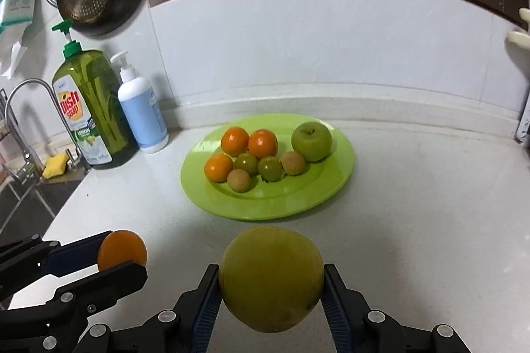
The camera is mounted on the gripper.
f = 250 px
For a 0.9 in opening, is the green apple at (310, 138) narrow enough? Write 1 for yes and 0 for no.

0

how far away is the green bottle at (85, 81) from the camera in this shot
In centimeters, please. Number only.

26.5

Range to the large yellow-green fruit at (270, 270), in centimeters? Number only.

9.4

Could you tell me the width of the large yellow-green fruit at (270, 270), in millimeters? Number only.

45

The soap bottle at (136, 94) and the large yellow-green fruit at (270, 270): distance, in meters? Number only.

0.359

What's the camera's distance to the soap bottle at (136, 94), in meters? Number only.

0.311

